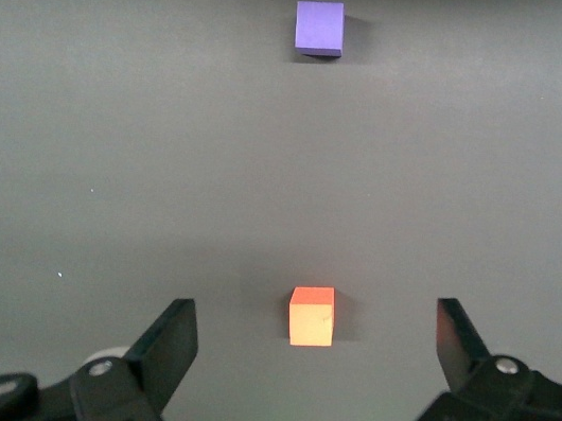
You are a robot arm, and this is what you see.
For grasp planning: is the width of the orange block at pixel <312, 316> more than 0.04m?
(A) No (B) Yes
(B) Yes

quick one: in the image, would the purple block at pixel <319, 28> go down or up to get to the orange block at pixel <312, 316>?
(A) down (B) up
(A) down

